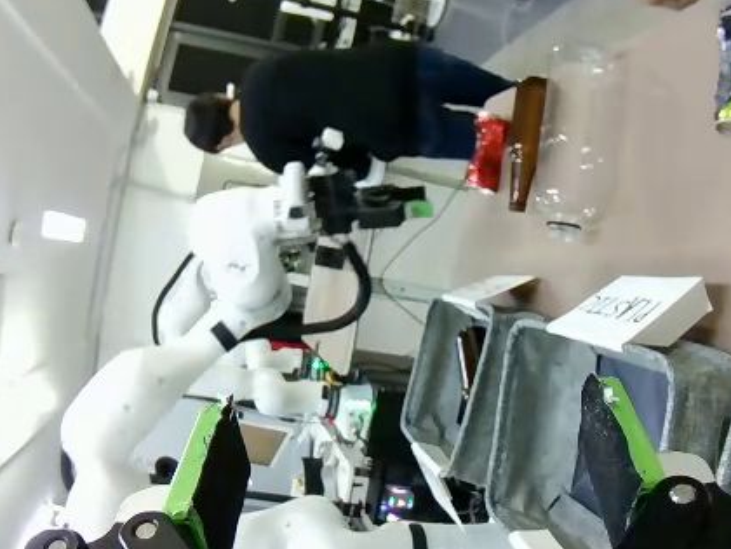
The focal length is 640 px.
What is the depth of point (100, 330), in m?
5.15
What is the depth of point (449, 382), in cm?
99.6
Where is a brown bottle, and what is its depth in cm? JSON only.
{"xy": [526, 128], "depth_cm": 86.6}
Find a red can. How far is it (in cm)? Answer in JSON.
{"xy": [482, 175], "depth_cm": 103.0}
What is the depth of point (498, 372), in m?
0.72
